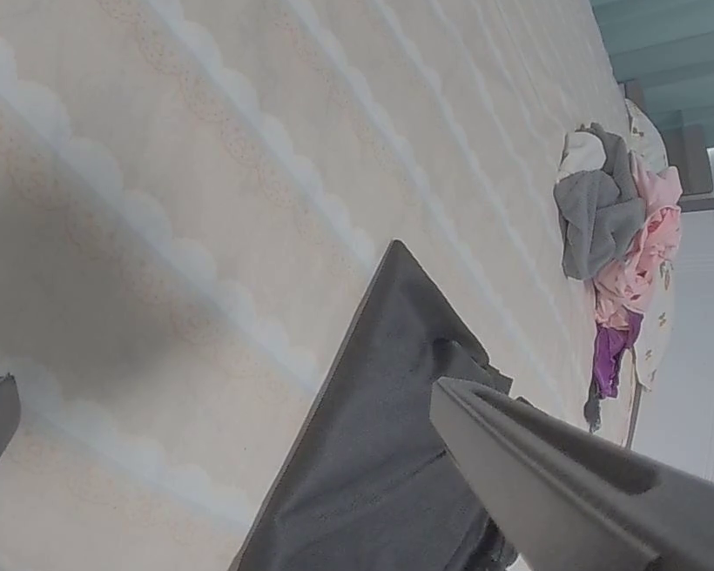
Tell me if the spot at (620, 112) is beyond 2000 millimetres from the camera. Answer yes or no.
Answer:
No
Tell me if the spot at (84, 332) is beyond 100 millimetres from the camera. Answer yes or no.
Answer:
Yes
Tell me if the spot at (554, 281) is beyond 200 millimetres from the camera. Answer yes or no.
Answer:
Yes
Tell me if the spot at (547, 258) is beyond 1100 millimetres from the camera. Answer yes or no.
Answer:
No
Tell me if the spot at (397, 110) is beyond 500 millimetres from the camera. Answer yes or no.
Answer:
No
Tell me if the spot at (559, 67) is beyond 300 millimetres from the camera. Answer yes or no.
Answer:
Yes
